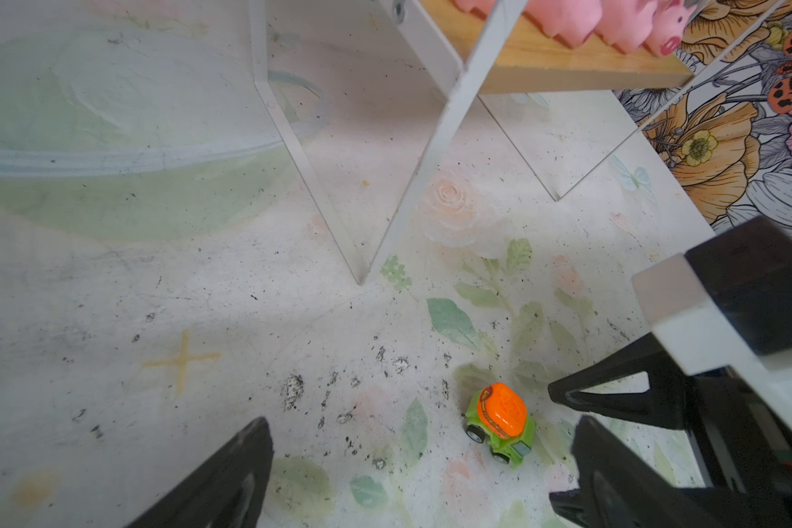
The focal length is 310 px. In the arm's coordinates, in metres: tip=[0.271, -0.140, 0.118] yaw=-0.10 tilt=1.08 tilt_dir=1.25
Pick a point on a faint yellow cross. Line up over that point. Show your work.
Faint yellow cross: at (179, 362)
Where the gripper would land: (350, 455)
Error right in the picture ≈ -0.098 m
Error up in the picture ≈ 0.040 m
Picture right, in the arm's axes = (cos(yaw), sin(yaw)) = (cos(-0.10), sin(-0.10)) = (0.995, -0.100)
Picture up, in the arm's axes = (-sin(yaw), cos(yaw)) = (0.100, 0.995)
Move = error right × picture right + error up × picture up = -0.098 × (0.995, -0.100) + 0.040 × (0.100, 0.995) = (-0.094, 0.050) m
Target = tip + move = (0.271, -0.140) + (-0.094, 0.050) = (0.177, -0.090) m
Distance to move = √((-0.094)² + 0.050²) = 0.106 m
Lined up before the move (within 0.02 m)? 0.106 ≥ 0.02, so no
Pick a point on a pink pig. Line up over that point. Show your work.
Pink pig: at (670, 29)
Where the gripper would land: (350, 455)
Error right in the picture ≈ 0.157 m
Error up in the picture ≈ 0.233 m
Picture right, in the arm's axes = (cos(yaw), sin(yaw)) = (cos(-0.10), sin(-0.10)) = (0.995, -0.100)
Picture up, in the arm's axes = (-sin(yaw), cos(yaw)) = (0.100, 0.995)
Move = error right × picture right + error up × picture up = 0.157 × (0.995, -0.100) + 0.233 × (0.100, 0.995) = (0.180, 0.216) m
Target = tip + move = (0.271, -0.140) + (0.180, 0.216) = (0.451, 0.076) m
Distance to move = √(0.180² + 0.216²) = 0.281 m
Lined up before the move (within 0.02 m)? 0.281 ≥ 0.02, so no
